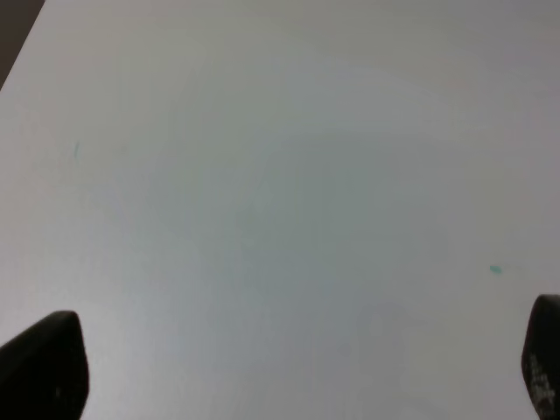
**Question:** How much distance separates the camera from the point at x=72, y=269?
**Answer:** 37 cm

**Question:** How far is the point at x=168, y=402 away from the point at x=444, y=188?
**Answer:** 27 cm

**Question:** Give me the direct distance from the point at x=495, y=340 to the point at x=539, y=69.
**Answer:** 29 cm

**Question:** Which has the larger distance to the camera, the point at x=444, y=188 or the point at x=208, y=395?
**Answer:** The point at x=444, y=188

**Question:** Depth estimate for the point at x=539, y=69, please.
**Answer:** 52 cm

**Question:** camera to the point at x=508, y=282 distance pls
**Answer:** 40 cm

